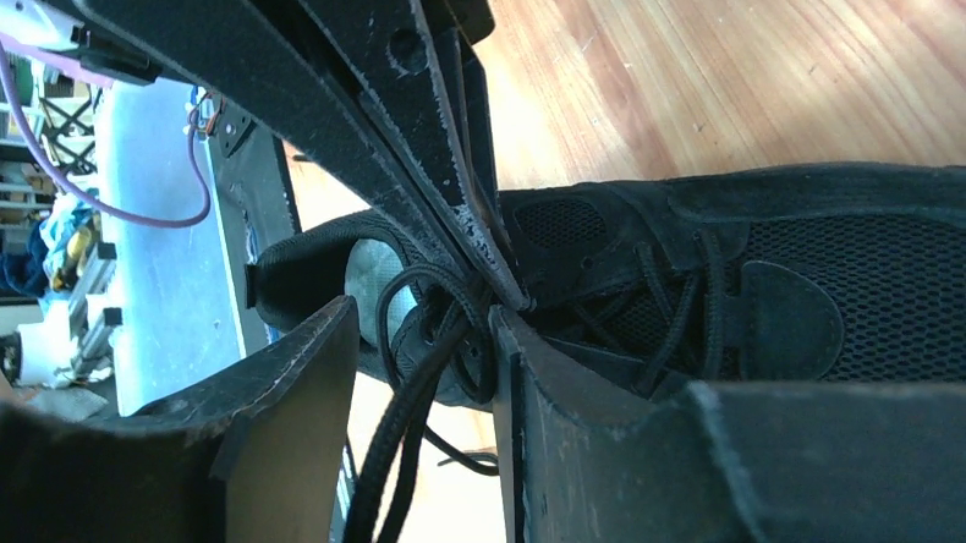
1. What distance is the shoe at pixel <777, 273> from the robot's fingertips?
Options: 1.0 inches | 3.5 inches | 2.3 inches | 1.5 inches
3.5 inches
